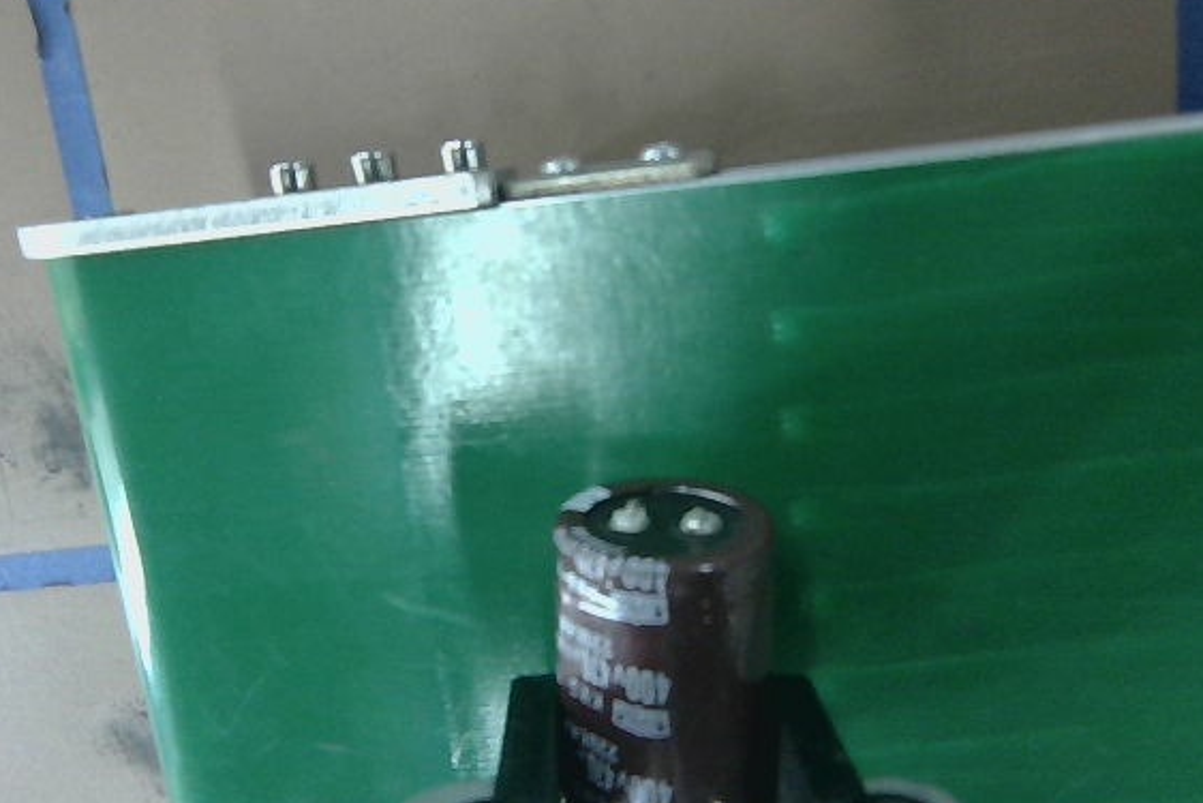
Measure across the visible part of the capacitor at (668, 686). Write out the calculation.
True size ≈ 2.8 cm
Edge pixels: (559, 686), (758, 686)
Size in the image = 758 - 559 = 199 px
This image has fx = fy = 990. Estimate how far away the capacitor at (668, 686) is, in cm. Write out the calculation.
Distance = focal length × true size / size in the image = 990 × 2.8 / 199 = 13.9 cm
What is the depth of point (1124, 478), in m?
0.158
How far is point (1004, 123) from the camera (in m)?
0.206
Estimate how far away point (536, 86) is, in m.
0.215
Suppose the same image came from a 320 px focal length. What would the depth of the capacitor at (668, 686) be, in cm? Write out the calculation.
Distance = focal length × true size / size in the image = 320 × 2.8 / 199 = 4.5 cm
